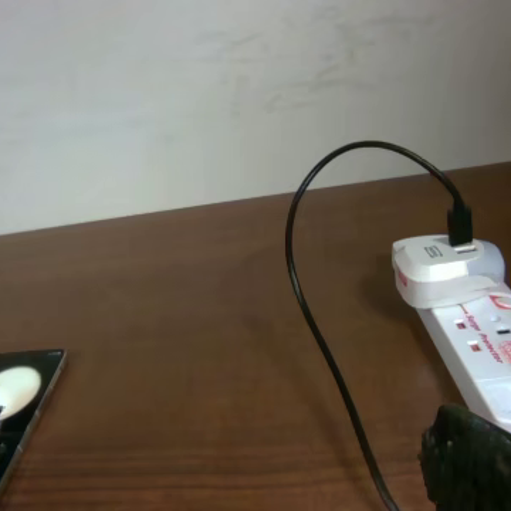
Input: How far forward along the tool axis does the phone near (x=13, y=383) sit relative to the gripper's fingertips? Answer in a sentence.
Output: For the fingertips to be even with the phone near (x=13, y=383), the arm must advance 22 centimeters.
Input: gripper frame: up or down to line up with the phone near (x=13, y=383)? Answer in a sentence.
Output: For pointing at the phone near (x=13, y=383), the required vertical shift in the tool frame is down.
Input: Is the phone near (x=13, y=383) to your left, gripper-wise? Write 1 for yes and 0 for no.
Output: 1
